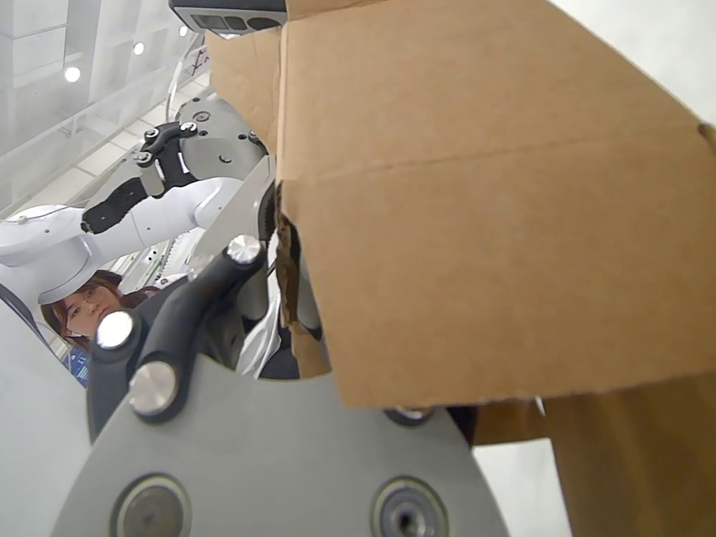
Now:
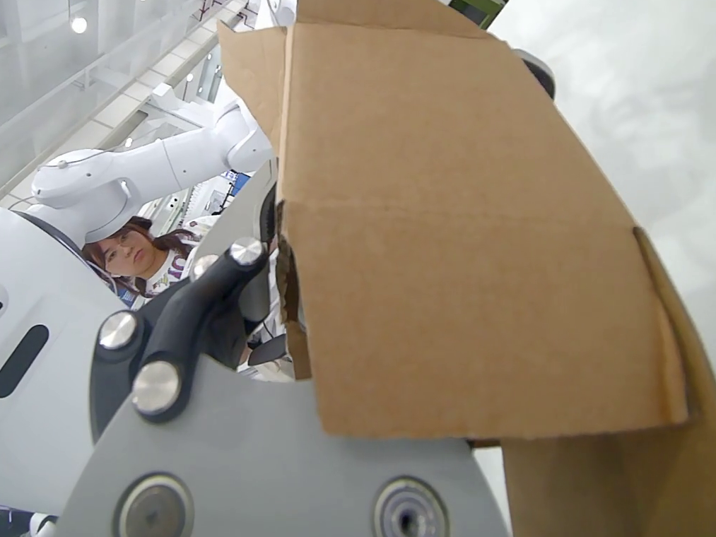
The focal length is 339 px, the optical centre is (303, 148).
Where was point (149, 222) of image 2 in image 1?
[119, 278]
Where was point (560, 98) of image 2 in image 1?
hidden
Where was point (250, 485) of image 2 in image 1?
on the gripper
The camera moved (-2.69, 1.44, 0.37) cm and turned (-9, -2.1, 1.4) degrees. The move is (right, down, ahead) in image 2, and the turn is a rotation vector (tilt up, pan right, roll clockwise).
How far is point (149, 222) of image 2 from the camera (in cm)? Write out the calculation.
In image 1: (119, 278)
Lens distortion: small
Corrected for the turn = (119, 278) rotated by (9, 2.1, -1.4) degrees = (145, 222)
Shift in x = 145 - 149 = -4 px, too small to triangulate
Depth by eye ≈ 103.1 cm
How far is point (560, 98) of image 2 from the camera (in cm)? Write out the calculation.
In image 1: hidden, so can't triangulate
Depth by eye ≈ 32.1 cm
